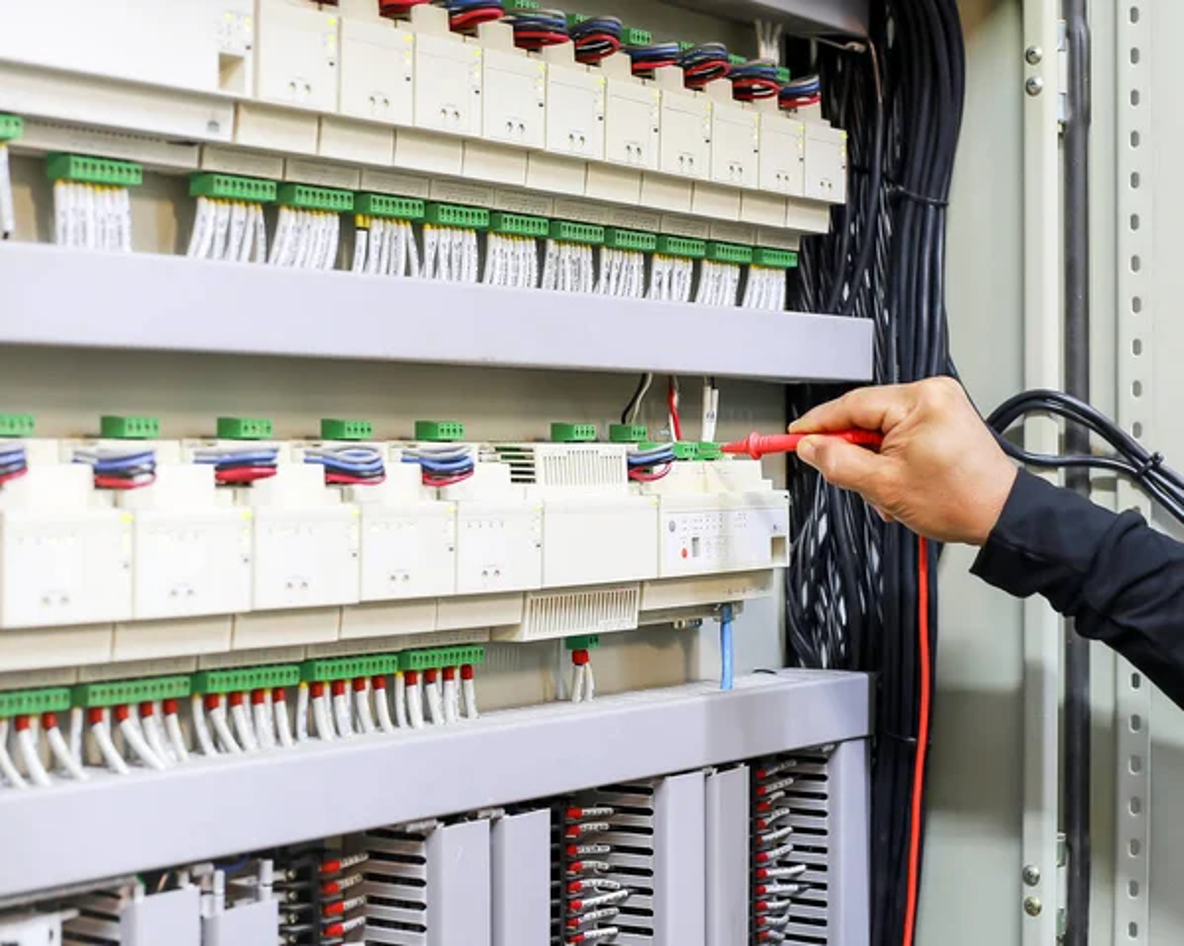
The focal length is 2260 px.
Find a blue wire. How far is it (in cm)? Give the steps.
Location: (727, 648)
Edge pixels: (727, 605), (727, 690)
Span in the image = 690 − 605 = 85 px
Actual span ≈ 5.4 cm
Distance from the camera = focal length × actual span ÷ span in the image = 2260 × 5.4 ÷ 85 = 143.6 cm
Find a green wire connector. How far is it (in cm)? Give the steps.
Location: (131, 692)
Edge pixels: (74, 698), (192, 686)
Span in the image = √((192 − 74)² + (698 − 686)²) = 119 px
Actual span ≈ 6.1 cm
Distance from the camera = focal length × actual span ÷ span in the image = 2260 × 6.1 ÷ 119 = 115.8 cm
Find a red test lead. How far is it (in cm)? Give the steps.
Location: (792, 443)
Edge pixels: (723, 447), (883, 437)
Span in the image = √((883 − 723)² + (447 − 437)²) = 160 px
Actual span ≈ 9.5 cm
Distance from the camera = focal length × actual span ÷ span in the image = 2260 × 9.5 ÷ 160 = 134.2 cm
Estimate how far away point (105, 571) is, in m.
1.114
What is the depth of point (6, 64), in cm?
110.2
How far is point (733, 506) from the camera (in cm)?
141.0
